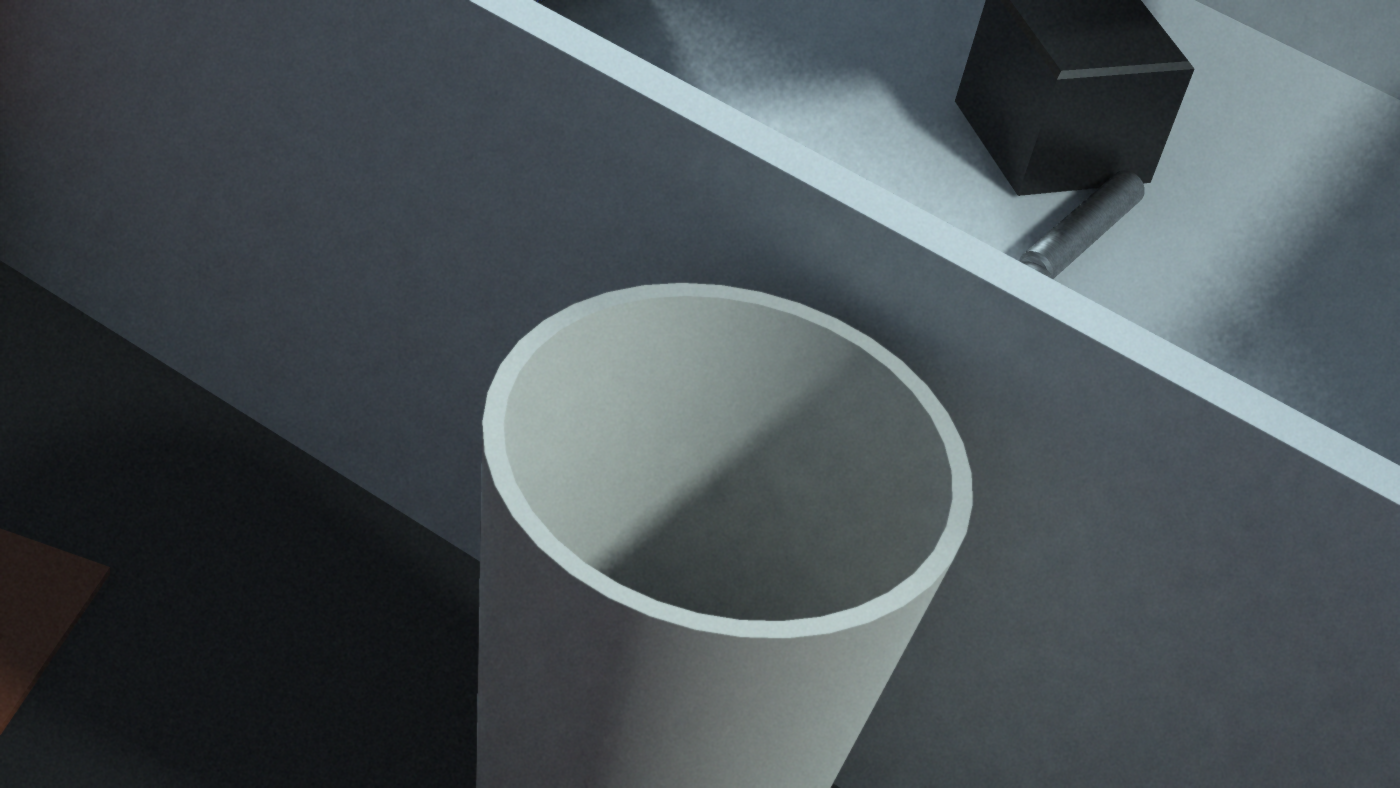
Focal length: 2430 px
> When you look at this photo, can you tell me which of the two, the point at <888, 366> or the cube located at <1072, 91>, is positioned farther away from the camera that took it?
the cube located at <1072, 91>
> Is the distance from the camera to the point at <624, 358> greater than the distance to the point at <1239, 368>?
no
> What distance separates the point at <658, 258> from the camera?
39.8 centimetres
> Is the point at <1397, 121> more in the foreground than the point at <89, 681>?
no
> In three-dimensional space, how far apart are the cube located at <1072, 91> and the point at <658, 258>?
18.9 centimetres
